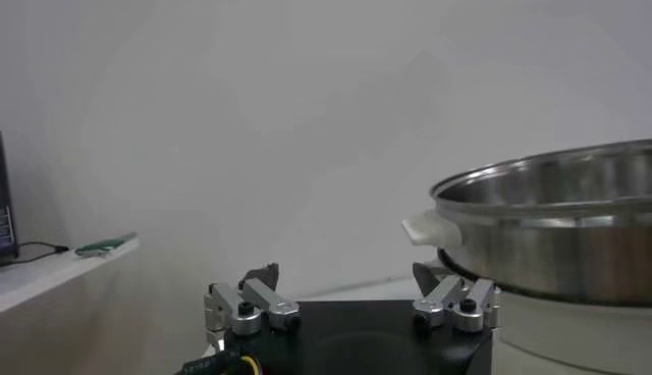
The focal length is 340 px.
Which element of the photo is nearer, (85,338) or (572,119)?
(572,119)

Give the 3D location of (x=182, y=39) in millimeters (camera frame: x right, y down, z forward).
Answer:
(-290, -300, 659)

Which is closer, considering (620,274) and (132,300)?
(620,274)

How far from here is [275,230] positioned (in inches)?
27.34

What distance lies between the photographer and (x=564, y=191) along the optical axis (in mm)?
440

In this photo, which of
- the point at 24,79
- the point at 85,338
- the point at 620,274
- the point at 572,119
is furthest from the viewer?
the point at 85,338

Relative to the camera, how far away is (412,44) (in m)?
0.636

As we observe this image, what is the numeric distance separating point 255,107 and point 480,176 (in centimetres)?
43.8

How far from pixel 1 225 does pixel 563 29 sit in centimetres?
110.9

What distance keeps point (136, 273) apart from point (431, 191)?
659mm

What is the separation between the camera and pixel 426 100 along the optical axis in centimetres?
64.6

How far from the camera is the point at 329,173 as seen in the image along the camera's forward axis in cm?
67.5

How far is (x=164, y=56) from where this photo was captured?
0.664m

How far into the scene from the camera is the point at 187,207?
698mm

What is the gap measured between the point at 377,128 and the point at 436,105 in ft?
0.399

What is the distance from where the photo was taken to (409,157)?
66.2cm

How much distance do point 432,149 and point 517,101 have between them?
7.14 inches

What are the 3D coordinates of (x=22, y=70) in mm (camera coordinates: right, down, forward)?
(-630, -246, 683)

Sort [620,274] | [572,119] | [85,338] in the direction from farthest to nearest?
[85,338]
[572,119]
[620,274]

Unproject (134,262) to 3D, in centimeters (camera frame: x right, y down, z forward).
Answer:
(-42.0, 15.5, 71.8)

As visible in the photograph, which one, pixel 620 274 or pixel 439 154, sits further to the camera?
pixel 439 154

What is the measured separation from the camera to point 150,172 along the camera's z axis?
0.694 meters

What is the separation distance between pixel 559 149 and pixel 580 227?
1.693 ft
